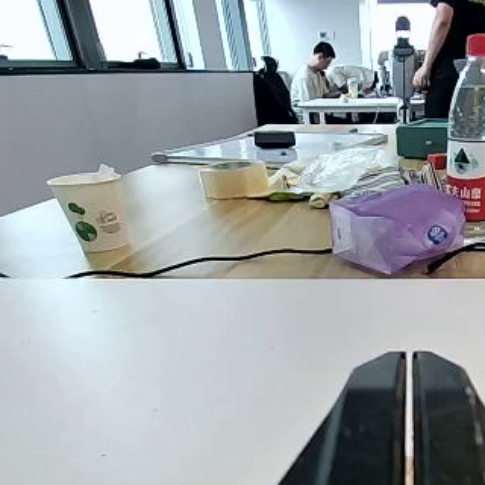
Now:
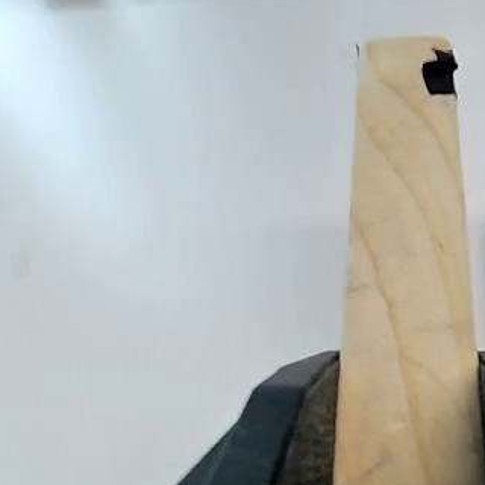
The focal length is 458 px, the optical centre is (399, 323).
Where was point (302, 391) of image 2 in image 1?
on the gripper
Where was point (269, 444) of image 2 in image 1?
on the gripper
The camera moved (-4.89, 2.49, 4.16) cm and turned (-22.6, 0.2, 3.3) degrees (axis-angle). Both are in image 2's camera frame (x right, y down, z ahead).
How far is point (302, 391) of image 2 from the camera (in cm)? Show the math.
Same point in image 1: it moves with the camera, so can't triangulate
Estimated depth ≈ 7.6 cm
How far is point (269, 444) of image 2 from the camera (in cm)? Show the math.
Same point in image 1: it moves with the camera, so can't triangulate
Estimated depth ≈ 6.5 cm
